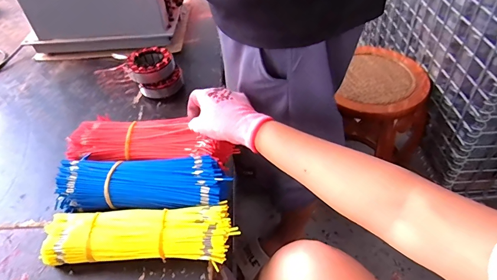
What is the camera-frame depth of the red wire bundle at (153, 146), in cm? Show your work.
Edges: (67, 138), (238, 149)
Physical span across the view ≈ 27.7 cm
Span in pixels = √((238 − 67)² + (149 − 138)²) = 171 px
Focal length ≈ 350 px
Depth = focal length × physical span / span in pixels = 350 × 27.7 / 171 = 56.7 cm
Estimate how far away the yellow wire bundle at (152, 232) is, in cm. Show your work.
Edges: (40, 247), (240, 233)
Physical span across the view ≈ 26.8 cm
Span in pixels = √((240 − 40)² + (247 − 233)²) = 200 px
Depth = focal length × physical span / span in pixels = 350 × 26.8 / 200 = 46.9 cm
